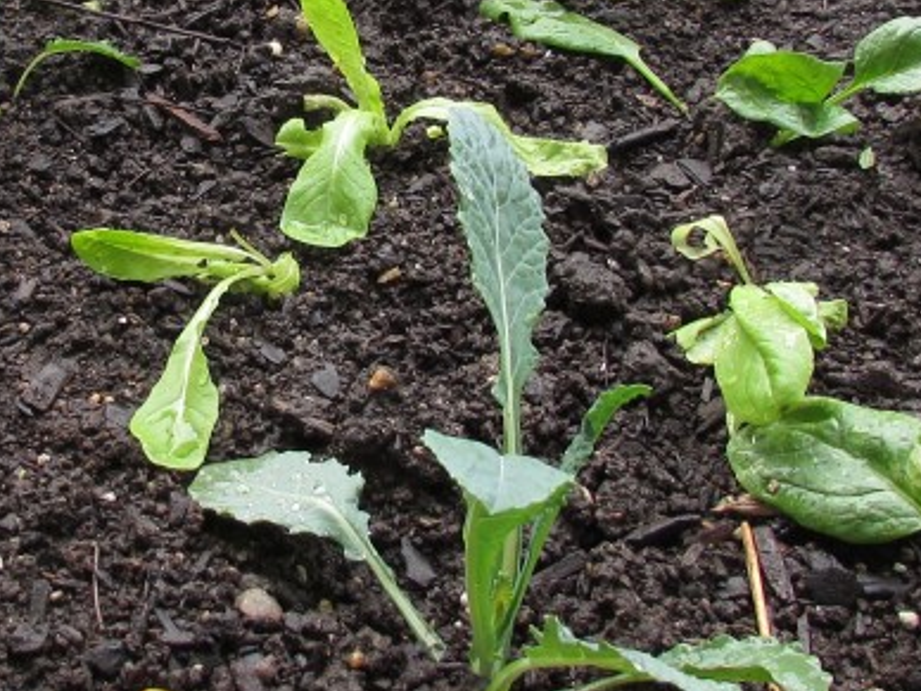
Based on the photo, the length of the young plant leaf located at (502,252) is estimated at 0.121 m.
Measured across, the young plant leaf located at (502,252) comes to 0.029 m.
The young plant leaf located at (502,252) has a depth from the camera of 0.660 m.
